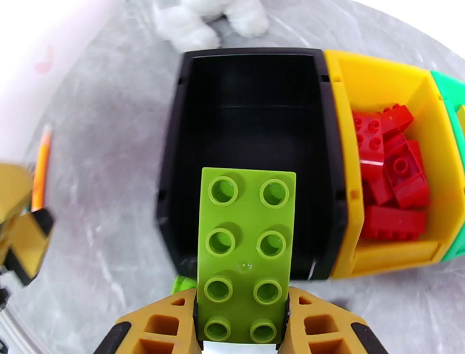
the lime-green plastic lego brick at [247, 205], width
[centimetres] around 3.0 cm
